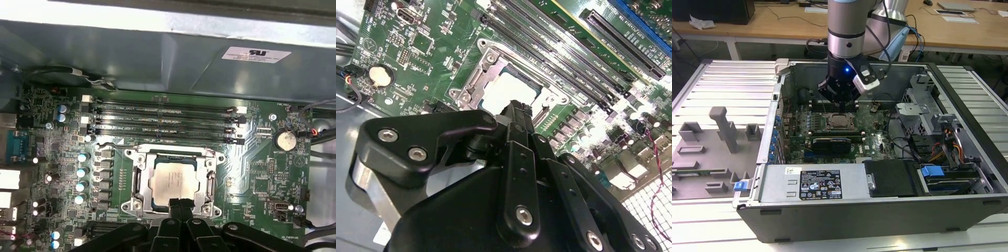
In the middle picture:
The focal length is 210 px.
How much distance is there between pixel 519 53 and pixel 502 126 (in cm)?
9.1

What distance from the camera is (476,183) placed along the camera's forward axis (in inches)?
2.96

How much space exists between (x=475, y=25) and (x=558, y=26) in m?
0.070

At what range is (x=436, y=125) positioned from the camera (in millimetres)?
86

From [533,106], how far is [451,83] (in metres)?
0.083

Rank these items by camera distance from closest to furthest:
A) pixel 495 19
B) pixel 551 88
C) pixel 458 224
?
pixel 458 224 < pixel 495 19 < pixel 551 88

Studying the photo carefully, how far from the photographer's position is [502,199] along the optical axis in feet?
0.222

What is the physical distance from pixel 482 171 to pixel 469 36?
0.450ft

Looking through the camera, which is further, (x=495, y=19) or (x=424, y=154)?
(x=495, y=19)

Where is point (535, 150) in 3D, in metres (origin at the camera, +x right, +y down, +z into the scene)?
(0.018, 0.014, 0.113)

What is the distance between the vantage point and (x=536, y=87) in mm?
195

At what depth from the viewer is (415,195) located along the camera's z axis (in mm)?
68

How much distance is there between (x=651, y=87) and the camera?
0.644 feet

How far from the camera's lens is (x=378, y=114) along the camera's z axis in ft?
0.712

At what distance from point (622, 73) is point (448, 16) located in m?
0.155

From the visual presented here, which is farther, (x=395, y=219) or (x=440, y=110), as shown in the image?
(x=440, y=110)

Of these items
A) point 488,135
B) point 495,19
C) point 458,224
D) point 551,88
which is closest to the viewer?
point 458,224

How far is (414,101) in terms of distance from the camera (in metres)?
0.213

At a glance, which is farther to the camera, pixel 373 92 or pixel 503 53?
pixel 373 92

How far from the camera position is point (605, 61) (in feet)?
0.582

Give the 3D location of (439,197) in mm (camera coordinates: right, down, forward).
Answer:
(-20, 22, 64)

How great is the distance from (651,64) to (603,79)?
0.039 meters

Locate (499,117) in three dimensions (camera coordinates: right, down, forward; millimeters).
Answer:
(-2, -5, 130)
